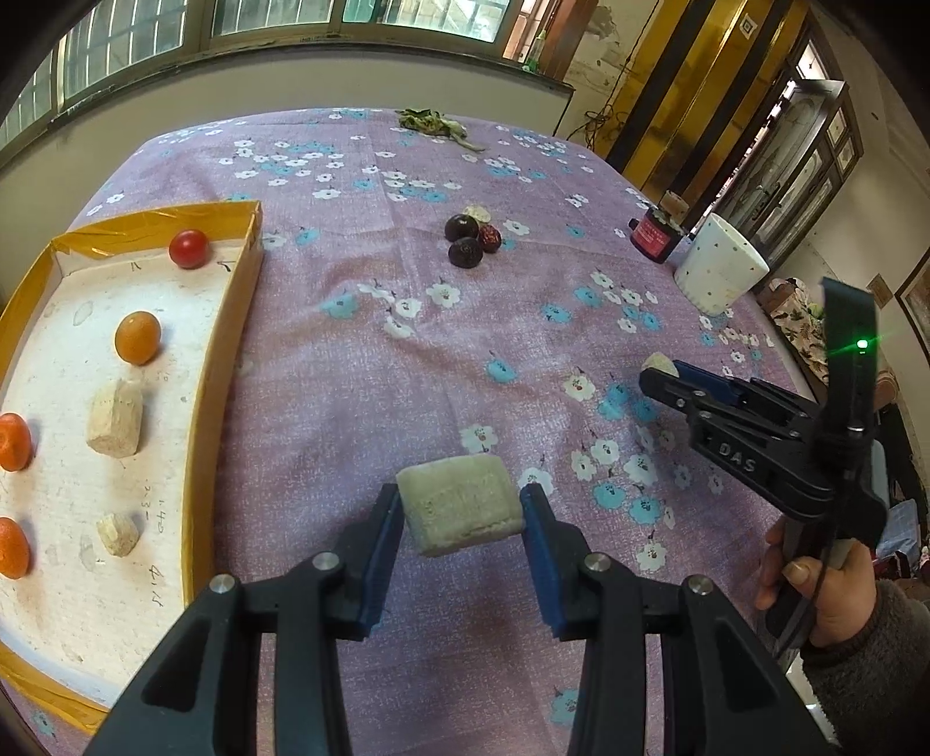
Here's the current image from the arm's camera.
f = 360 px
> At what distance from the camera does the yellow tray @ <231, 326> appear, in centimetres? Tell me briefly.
The camera sees the yellow tray @ <231, 326> at a depth of 15.9 cm.
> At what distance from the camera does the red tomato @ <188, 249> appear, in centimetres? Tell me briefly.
The camera sees the red tomato @ <188, 249> at a depth of 18.0 cm.
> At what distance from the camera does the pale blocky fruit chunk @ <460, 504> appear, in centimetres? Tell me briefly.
The camera sees the pale blocky fruit chunk @ <460, 504> at a depth of 10.0 cm.
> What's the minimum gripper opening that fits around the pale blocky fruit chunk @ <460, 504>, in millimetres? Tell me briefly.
The width across the pale blocky fruit chunk @ <460, 504> works out to 35 mm.
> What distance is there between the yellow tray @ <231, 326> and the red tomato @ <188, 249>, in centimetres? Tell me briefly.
The distance from the yellow tray @ <231, 326> to the red tomato @ <188, 249> is 9.9 cm.
